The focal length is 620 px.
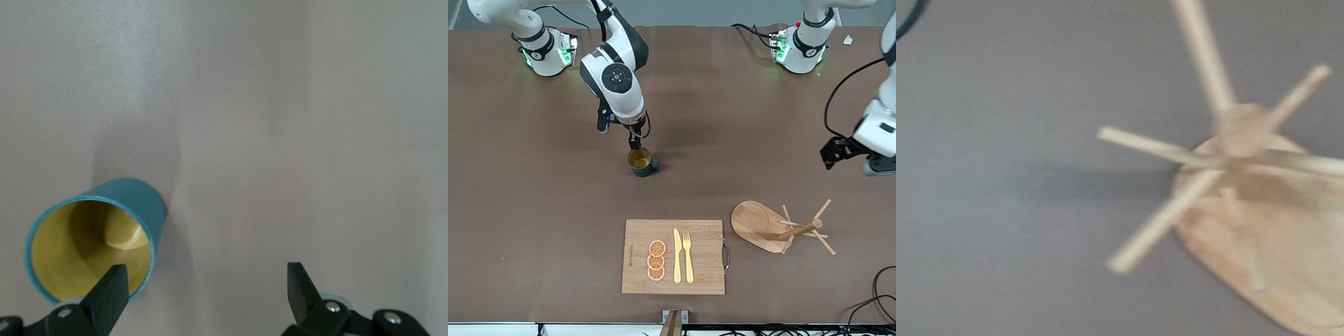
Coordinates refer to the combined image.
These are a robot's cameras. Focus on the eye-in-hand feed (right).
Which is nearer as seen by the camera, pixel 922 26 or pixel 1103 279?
pixel 1103 279

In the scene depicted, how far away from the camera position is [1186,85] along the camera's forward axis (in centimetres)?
57.0

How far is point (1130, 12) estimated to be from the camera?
583 mm

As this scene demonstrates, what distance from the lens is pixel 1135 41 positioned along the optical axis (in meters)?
0.580

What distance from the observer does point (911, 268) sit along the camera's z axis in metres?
0.580

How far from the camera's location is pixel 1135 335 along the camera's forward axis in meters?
0.549

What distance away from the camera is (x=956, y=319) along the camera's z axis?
0.569 meters

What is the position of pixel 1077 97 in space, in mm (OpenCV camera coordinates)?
(-38, -63, 580)

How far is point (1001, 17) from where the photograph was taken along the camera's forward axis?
0.596 metres

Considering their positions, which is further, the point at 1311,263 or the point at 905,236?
the point at 905,236

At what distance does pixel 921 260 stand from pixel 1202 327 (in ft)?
0.878

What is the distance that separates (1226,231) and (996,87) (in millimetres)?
248

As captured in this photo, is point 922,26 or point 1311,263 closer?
point 1311,263

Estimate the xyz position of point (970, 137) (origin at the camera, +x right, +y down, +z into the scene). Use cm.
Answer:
(-13.7, -2.7, 58.7)

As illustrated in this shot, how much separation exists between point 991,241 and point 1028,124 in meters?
0.112

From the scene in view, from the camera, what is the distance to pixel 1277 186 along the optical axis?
539 mm

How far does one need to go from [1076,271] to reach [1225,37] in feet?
0.817
